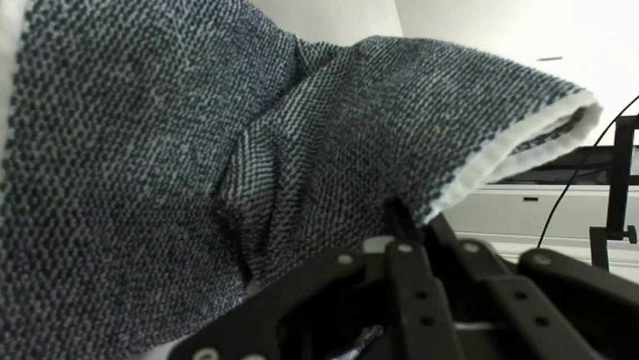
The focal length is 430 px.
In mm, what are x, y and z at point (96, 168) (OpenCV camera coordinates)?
(-73, -4, 145)

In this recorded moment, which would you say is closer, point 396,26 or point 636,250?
point 396,26

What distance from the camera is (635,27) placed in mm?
2335

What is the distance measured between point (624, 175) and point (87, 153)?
2.812ft

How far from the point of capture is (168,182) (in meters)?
0.168

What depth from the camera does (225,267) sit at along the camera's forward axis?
0.198 metres

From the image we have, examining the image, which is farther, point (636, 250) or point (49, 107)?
point (636, 250)

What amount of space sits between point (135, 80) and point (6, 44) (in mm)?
39

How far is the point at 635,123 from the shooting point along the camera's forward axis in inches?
26.86

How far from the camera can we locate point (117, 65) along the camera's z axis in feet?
0.498

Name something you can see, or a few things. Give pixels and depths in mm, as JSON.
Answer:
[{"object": "towel", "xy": [128, 163], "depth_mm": 154}]

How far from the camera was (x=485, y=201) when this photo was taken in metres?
3.509

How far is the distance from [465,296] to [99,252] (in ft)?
0.386

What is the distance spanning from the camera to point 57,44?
0.136m

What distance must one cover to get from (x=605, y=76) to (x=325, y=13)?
2.905 m

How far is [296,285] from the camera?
4.24 inches

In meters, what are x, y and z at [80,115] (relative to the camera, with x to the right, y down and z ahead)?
(-0.077, -0.021, 0.142)

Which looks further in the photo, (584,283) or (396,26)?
(396,26)
